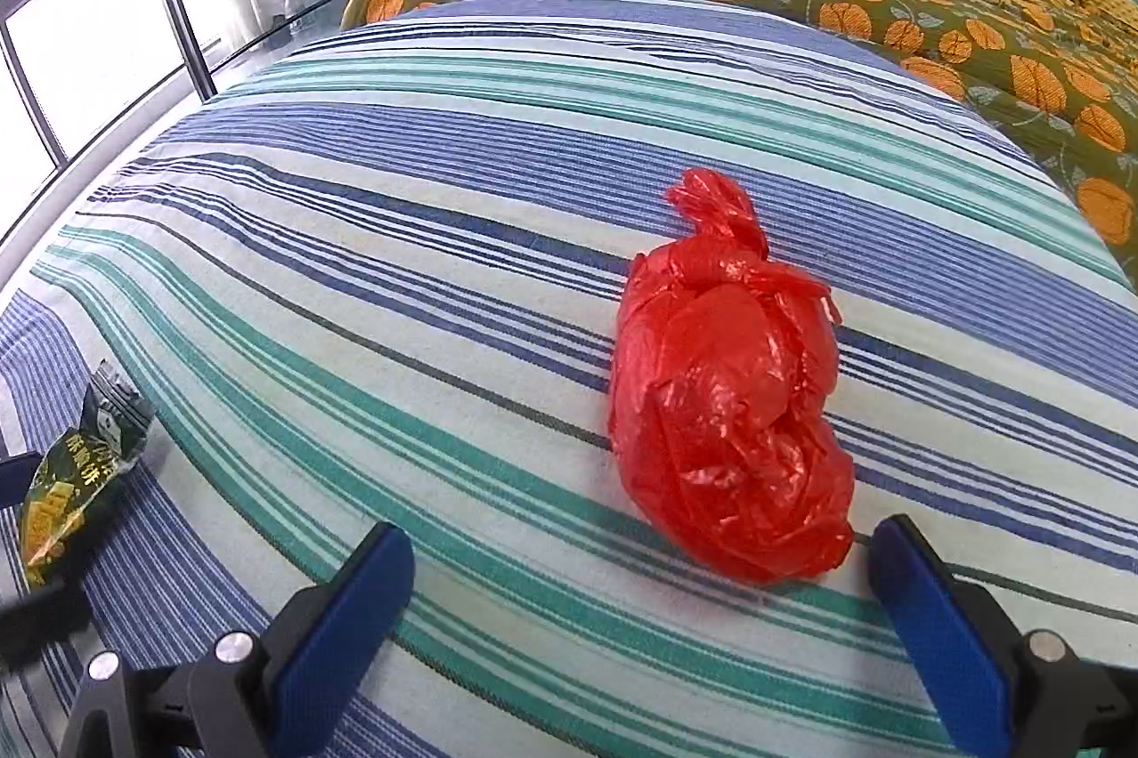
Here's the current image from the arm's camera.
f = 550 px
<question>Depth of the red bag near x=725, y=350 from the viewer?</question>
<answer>98 mm</answer>
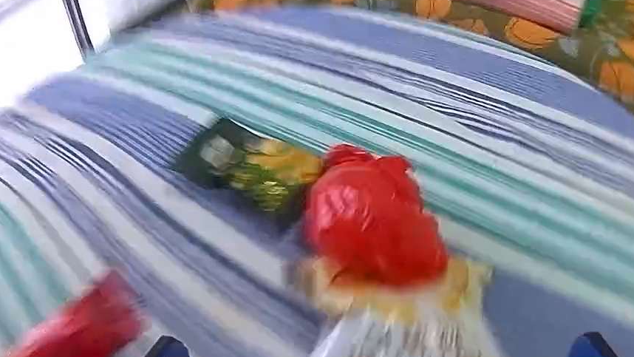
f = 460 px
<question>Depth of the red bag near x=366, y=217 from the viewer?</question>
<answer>159 mm</answer>
